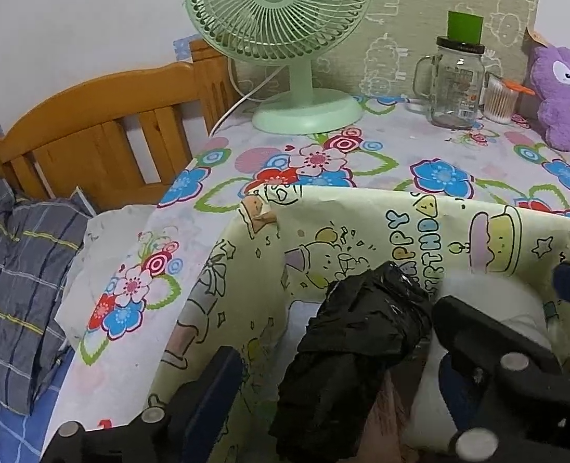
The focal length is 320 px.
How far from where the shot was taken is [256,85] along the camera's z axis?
59.2cm

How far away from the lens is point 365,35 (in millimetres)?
489

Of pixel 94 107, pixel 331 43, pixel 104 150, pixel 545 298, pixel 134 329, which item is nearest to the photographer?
pixel 545 298

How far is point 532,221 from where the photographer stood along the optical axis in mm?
129

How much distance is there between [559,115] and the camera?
359 millimetres

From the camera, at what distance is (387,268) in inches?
6.10

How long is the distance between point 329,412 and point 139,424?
0.070 metres

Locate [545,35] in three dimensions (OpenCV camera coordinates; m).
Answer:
(0.461, -0.404, 0.369)

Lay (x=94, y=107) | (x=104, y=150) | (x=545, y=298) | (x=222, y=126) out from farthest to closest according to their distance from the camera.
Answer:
(x=104, y=150)
(x=94, y=107)
(x=222, y=126)
(x=545, y=298)

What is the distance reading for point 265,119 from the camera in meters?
0.470

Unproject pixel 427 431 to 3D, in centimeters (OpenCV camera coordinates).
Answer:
(5.6, 8.2, 10.3)

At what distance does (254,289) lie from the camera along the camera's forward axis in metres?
0.157

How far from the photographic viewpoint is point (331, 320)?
137mm

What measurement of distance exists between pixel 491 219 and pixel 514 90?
43.1cm

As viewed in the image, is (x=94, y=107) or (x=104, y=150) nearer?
(x=94, y=107)

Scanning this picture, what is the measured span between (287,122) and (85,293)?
0.376 meters

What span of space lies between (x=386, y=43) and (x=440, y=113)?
184mm

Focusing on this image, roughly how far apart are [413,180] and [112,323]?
0.332 m

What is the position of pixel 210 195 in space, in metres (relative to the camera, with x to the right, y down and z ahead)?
(-0.085, -0.041, 0.355)

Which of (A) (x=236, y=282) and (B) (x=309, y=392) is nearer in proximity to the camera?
(B) (x=309, y=392)

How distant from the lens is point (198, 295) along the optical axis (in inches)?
4.68

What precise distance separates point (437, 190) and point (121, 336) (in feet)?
1.096

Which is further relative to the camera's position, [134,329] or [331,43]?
[331,43]
